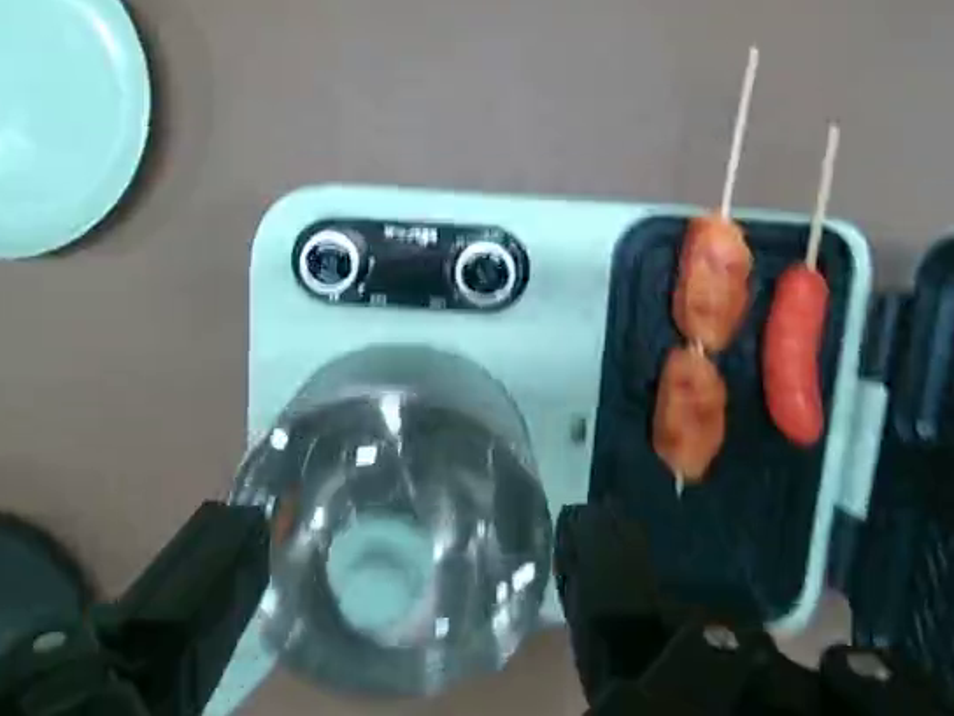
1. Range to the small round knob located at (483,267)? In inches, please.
14.8
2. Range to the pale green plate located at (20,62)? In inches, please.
16.6
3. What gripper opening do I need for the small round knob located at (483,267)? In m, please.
0.034
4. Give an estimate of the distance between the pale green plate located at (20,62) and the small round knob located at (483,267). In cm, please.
32.0
